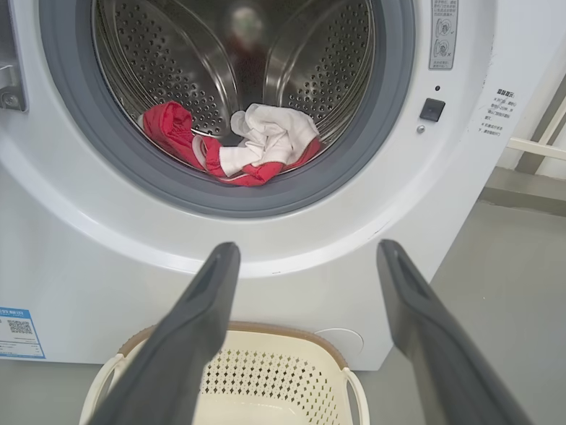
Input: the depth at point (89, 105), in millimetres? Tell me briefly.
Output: Maybe 331 millimetres.
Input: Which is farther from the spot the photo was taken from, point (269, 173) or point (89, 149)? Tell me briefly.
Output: Point (269, 173) lies farther out.
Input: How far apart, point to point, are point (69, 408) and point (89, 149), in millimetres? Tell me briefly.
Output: Close to 377 millimetres.
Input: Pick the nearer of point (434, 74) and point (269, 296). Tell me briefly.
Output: Should be point (434, 74).
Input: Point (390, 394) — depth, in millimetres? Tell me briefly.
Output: 589 millimetres.
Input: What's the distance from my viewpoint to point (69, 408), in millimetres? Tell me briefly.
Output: Its depth is about 506 millimetres.
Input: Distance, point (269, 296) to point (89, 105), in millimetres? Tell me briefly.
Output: Just about 305 millimetres.
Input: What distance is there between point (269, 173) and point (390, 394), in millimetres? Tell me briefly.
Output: The distance is about 428 millimetres.
